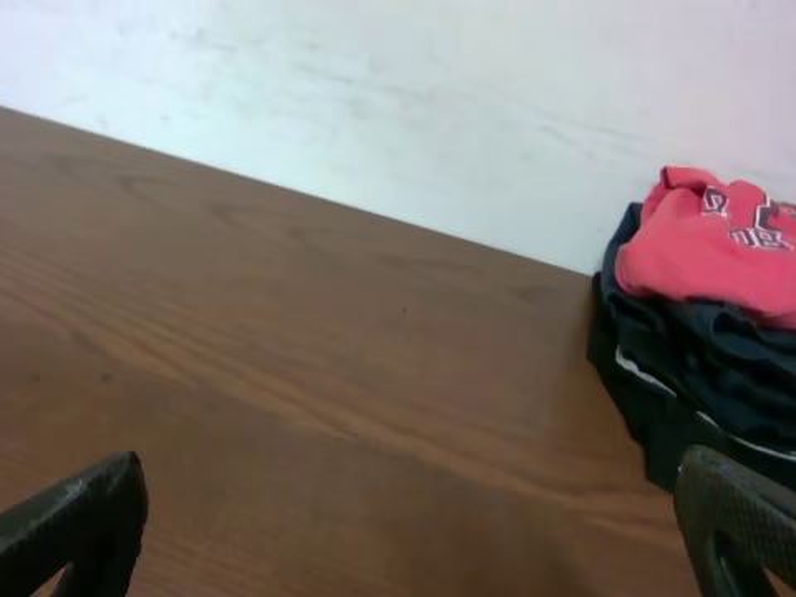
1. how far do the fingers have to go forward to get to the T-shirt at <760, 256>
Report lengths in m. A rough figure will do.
approximately 0.28 m
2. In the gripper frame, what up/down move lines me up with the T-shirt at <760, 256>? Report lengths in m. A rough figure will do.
0.06 m down
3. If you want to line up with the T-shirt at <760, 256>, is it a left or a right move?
right
